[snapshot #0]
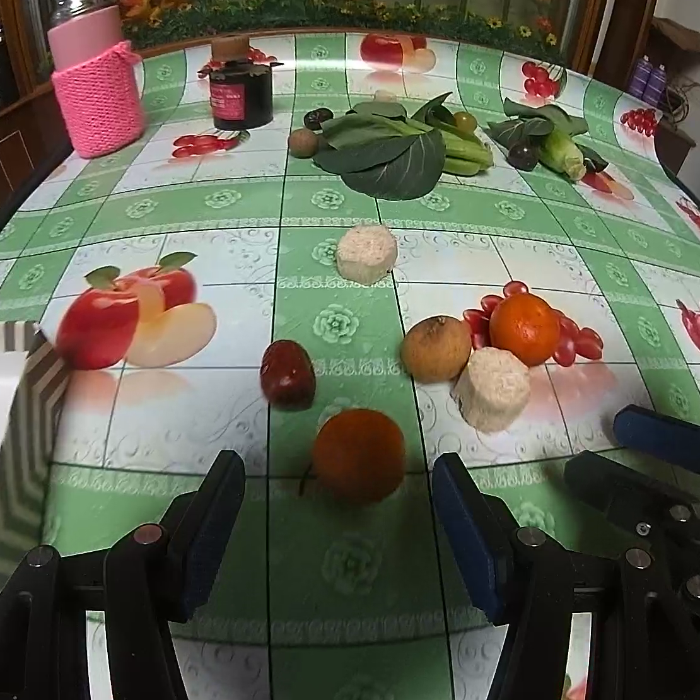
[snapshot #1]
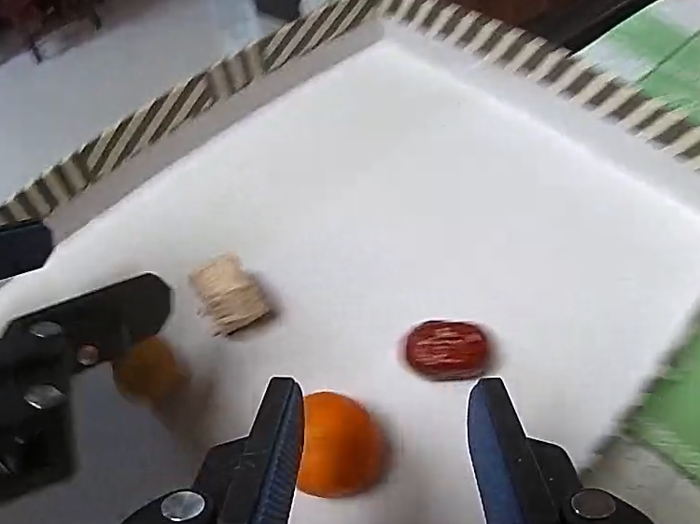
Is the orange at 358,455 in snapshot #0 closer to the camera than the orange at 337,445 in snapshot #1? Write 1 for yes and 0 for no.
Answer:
1
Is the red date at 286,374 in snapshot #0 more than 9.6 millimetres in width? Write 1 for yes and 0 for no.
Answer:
1
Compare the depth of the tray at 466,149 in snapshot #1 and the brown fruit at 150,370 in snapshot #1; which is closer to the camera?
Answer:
brown fruit
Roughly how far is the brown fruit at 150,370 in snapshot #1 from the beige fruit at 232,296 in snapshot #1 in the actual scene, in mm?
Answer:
39
